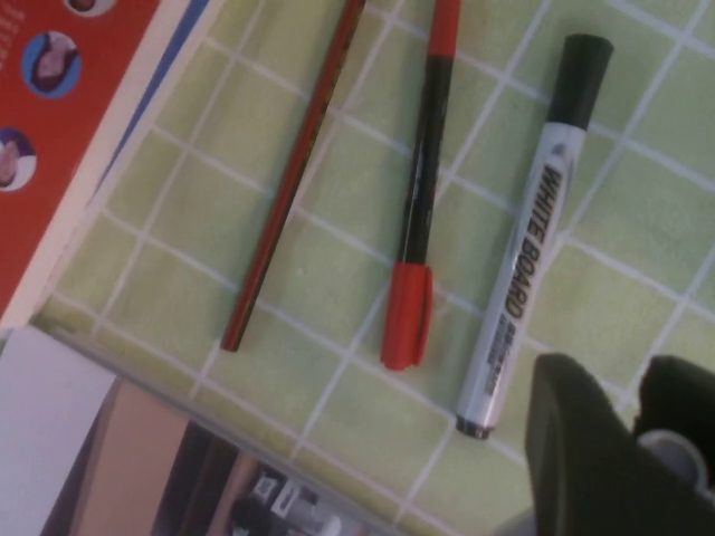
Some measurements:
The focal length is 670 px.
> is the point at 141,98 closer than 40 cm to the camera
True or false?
True.
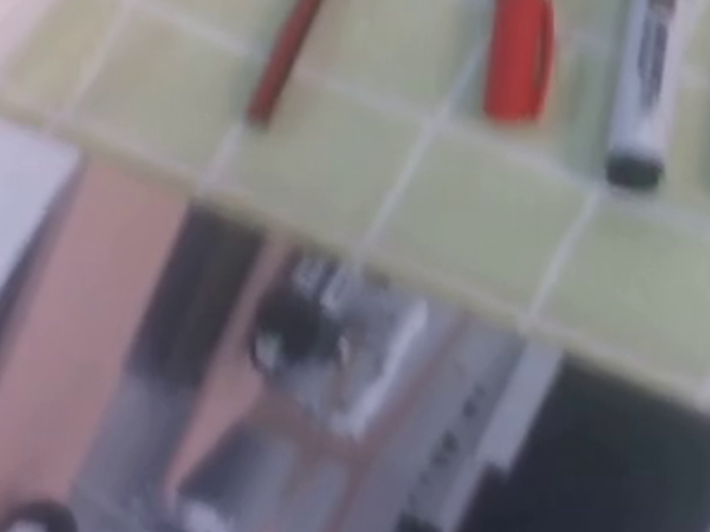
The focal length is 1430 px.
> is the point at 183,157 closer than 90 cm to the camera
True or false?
True.
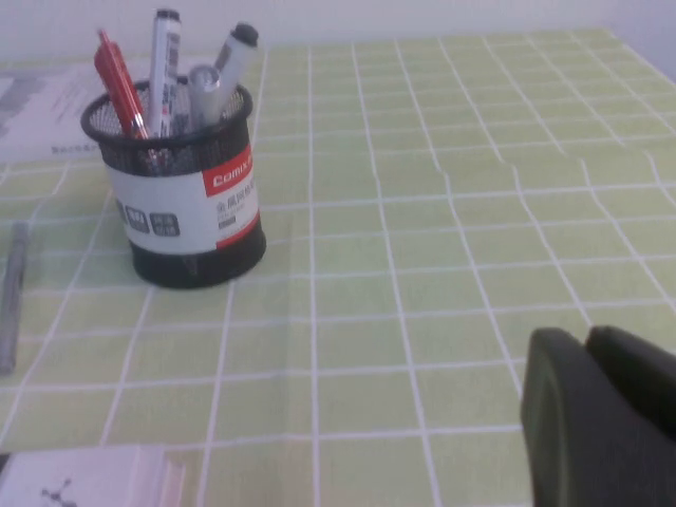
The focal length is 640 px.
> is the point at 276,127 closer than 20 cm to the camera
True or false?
False.
